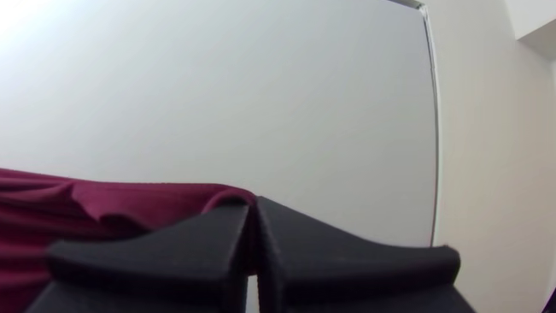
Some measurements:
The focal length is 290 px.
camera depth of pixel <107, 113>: 58 cm.
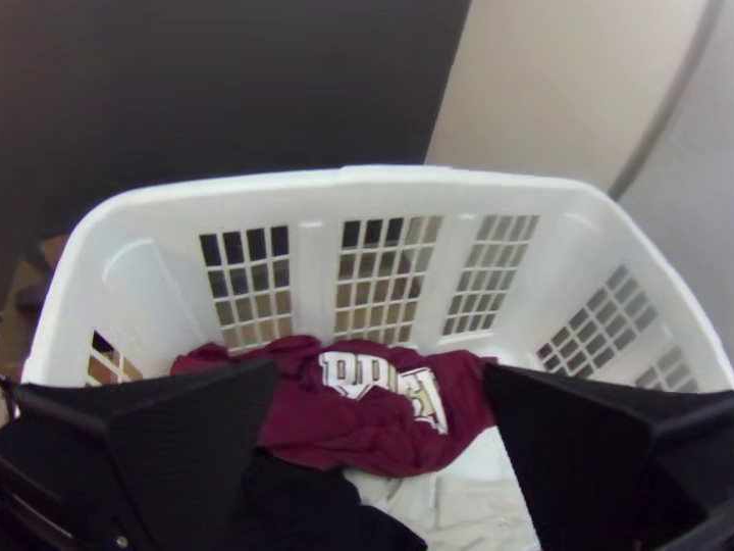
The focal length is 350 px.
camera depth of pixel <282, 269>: 32 cm.
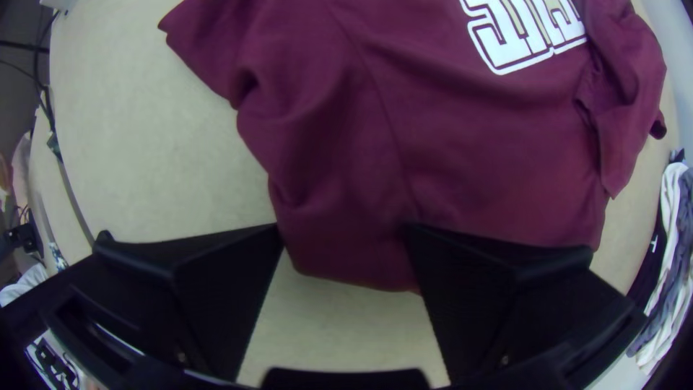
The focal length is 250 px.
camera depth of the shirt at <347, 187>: 10 cm.
